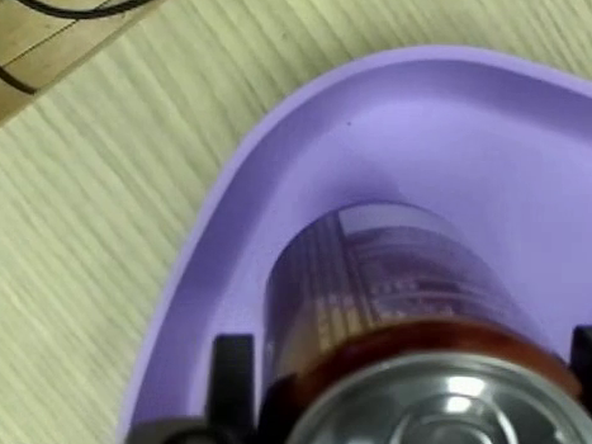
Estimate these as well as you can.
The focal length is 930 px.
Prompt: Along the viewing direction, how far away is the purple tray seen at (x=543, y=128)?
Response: 10.1 inches

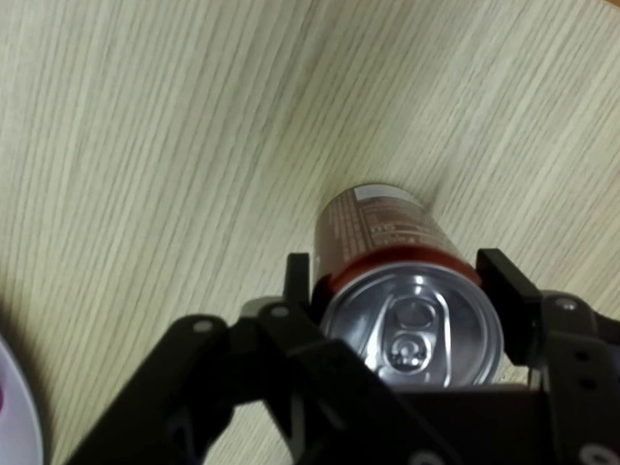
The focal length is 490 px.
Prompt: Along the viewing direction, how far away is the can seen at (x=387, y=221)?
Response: 6.6 inches

